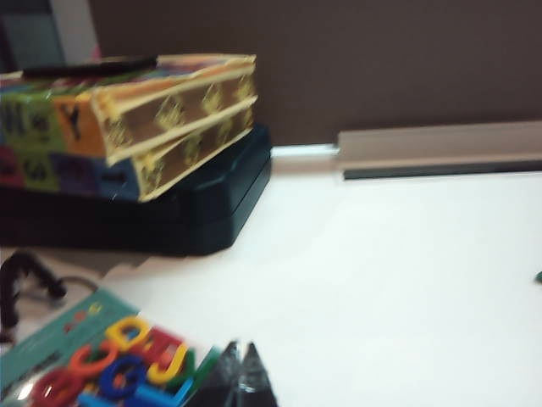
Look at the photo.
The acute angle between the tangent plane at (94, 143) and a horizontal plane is 88 deg.
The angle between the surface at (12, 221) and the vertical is 3 deg.
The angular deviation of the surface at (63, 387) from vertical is 85 deg.
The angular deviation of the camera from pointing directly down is 65 deg.
